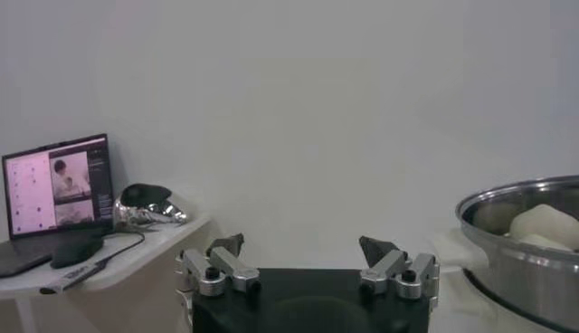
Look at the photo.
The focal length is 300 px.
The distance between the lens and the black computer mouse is 0.553 m.
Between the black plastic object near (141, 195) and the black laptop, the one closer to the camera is the black plastic object.
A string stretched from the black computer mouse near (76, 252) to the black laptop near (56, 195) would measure 0.409 m.
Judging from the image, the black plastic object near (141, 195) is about 0.124 m long.
